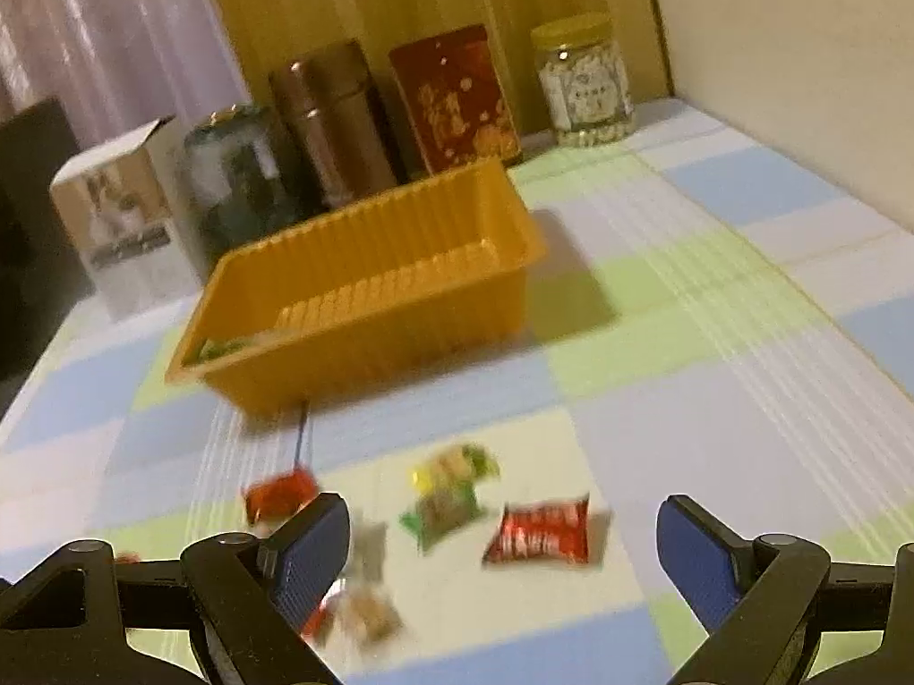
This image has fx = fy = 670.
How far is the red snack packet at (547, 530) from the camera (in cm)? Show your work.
Physical size ≈ 4.1 cm
Edges: (498, 531), (587, 530)
Apparent size = √((587 − 498)² + (531 − 530)²) = 89 px
Distance from the camera = focal length × physical size / apparent size = 670 × 4.1 / 89 = 30.9 cm
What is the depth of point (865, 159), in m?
0.47
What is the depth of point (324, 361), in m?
0.44
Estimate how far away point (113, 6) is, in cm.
127.5
